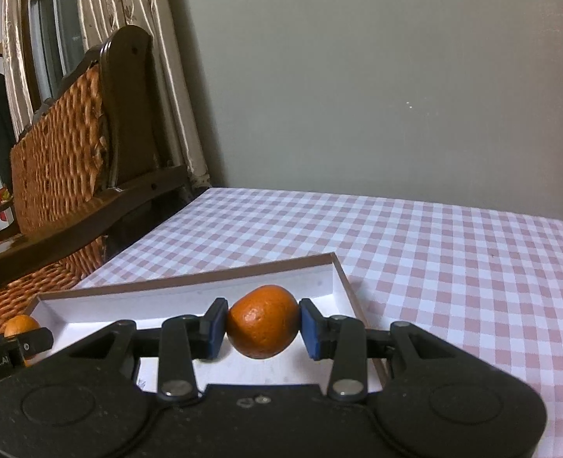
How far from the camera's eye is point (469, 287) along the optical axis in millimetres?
233

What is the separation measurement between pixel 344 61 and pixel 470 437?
47.3cm

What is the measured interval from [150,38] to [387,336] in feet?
2.186

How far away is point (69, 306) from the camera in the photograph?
24.6 cm

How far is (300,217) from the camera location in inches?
16.28

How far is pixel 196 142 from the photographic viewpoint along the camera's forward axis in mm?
586

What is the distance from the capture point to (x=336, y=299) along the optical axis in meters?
0.241

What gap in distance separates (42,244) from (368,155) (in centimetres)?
53.2

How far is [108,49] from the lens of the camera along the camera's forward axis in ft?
1.345

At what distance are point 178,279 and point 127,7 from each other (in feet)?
2.101

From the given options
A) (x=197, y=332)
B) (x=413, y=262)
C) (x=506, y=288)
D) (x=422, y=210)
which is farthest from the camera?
(x=422, y=210)

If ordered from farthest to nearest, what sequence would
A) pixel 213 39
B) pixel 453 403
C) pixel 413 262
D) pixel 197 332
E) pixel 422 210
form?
pixel 213 39 > pixel 422 210 > pixel 413 262 > pixel 197 332 > pixel 453 403

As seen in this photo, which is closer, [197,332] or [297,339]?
[197,332]

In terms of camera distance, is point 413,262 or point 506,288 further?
point 413,262

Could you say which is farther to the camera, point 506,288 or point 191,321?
point 506,288

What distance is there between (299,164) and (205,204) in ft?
0.617

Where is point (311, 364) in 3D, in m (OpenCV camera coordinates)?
(0.023, 0.099, 0.197)

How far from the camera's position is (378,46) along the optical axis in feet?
1.169

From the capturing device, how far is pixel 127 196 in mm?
459

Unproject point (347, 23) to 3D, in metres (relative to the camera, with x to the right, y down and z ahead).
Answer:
(0.107, -0.316, 0.359)

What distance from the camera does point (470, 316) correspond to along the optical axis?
20.3 centimetres

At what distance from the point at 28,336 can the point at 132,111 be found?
1.609 feet

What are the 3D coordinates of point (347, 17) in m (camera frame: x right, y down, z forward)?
(0.107, -0.325, 0.353)
